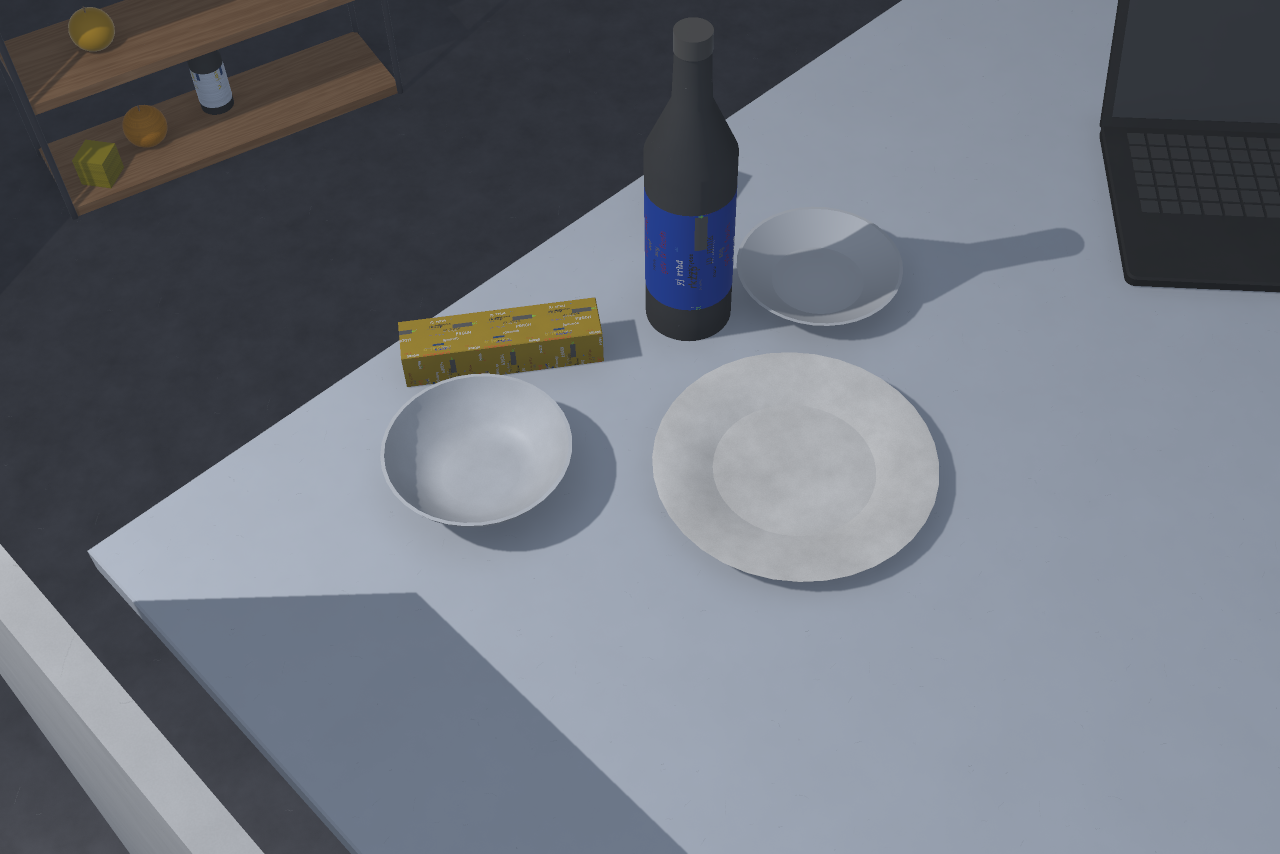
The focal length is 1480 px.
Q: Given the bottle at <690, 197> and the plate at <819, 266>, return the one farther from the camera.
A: The plate.
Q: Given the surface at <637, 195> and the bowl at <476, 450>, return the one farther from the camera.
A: The surface at <637, 195>.
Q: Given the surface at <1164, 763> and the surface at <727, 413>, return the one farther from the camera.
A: The surface at <727, 413>.
